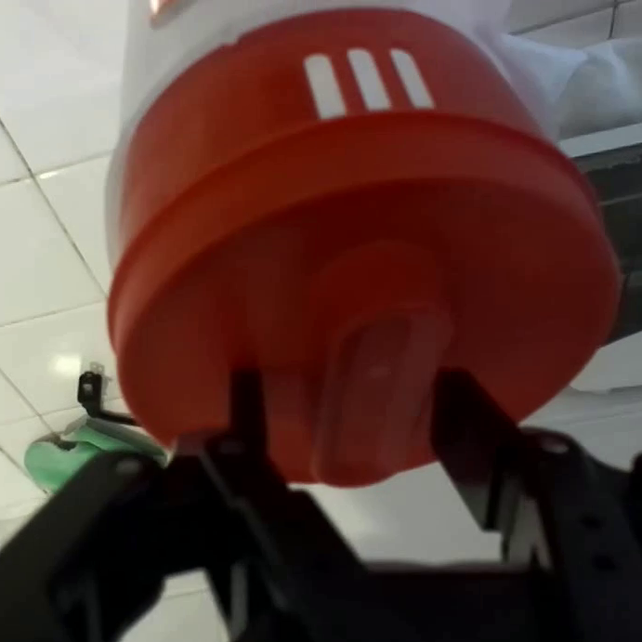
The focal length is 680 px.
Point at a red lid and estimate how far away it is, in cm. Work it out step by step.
Position in the image: (365, 242)
Edge pixels: (116, 352), (553, 146)
Apparent size = √((553 − 116)² + (352 − 146)²) = 483 px
Actual size ≈ 9.9 cm
Distance = focal length × actual size ÷ apparent size = 680 × 9.9 ÷ 483 = 13.9 cm
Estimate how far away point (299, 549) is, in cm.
9.0
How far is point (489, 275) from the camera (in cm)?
14.4
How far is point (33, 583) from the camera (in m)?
0.090
